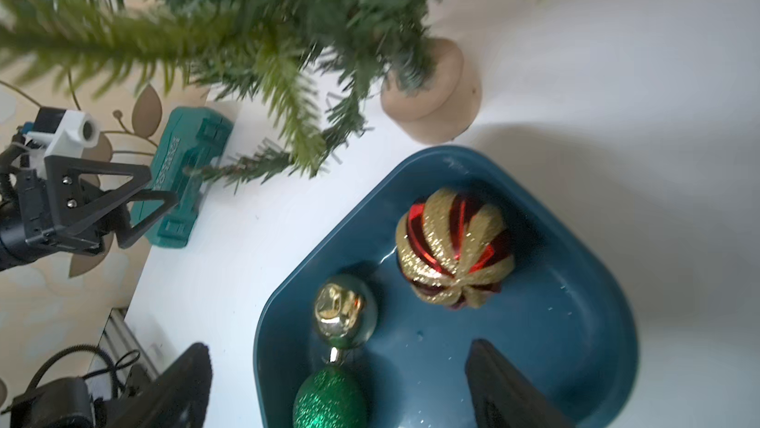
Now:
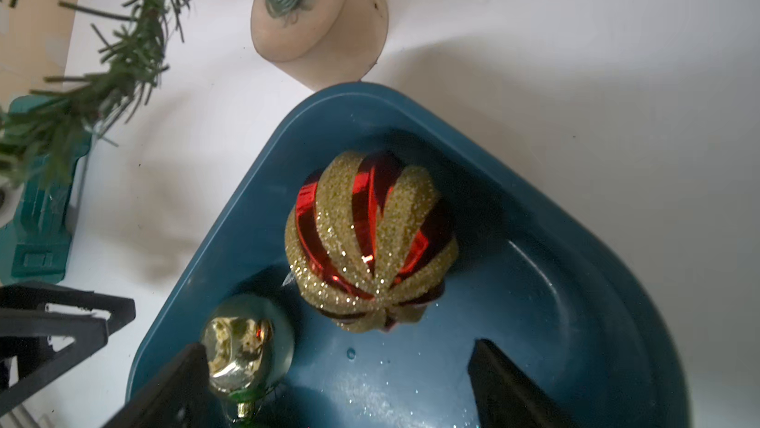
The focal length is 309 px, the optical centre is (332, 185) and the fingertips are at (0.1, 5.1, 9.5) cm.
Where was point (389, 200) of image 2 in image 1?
[473, 221]
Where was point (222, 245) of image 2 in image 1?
[339, 238]
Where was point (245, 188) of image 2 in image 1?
[369, 200]
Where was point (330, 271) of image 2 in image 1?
[429, 256]
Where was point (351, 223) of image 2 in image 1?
[447, 229]
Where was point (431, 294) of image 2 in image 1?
[492, 287]
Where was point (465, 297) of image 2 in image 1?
[514, 297]
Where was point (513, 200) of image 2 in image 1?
[556, 238]
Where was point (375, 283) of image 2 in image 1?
[457, 269]
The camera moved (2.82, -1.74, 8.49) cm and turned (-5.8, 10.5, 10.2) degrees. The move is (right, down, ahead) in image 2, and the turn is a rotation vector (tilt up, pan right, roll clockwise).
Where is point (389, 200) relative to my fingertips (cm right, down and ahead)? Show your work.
Same point in image 1: (473, 221)
Lens distortion: small, but non-square pixels can throw off triangulation
Depth by eye ≈ 11.8 cm
Right of the camera = (x − centre x) × depth / focal length = (389 − 332) × 11.8 / 309 = 2.2 cm
Down from the camera = (y − centre y) × depth / focal length = (200 − 185) × 11.8 / 309 = 0.6 cm
Offset = (right, down, depth) − fingertips = (2.2, 0.6, 11.8) − (0.1, 5.1, 9.5) = (2.1, -4.5, 2.3) cm
Between the fingers? no
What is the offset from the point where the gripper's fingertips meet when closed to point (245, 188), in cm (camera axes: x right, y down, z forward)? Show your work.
Same point in image 1: (369, 200)
Lens distortion: small
Without the rotation = (369, 200) rotated by (5.8, -10.5, -10.2) degrees = (312, 167)
Disparity in x = 312 − 245 = 67 px
Pixels from centre = 312 − 332 = -20 px
Depth = (focal length × move right − pixels from centre × move ahead) / disparity = (309 × 2.82 − (-20) × 8.49) / 67 = (871.38 − (-169.8)) / 67 = 1041.18 / 67 = 15.5 cm
Right of the camera = (x − centre x) × depth / focal length = (245 − 332) × 15.5 / 309 = -4.4 cm
Down from the camera = (y − centre y) × depth / focal length = (188 − 185) × 15.5 / 309 = 0.2 cm
Offset = (right, down, depth) − fingertips = (-4.4, 0.2, 15.5) − (0.1, 5.1, 9.5) = (-4.5, -4.9, 6.0) cm
Between the fingers? no
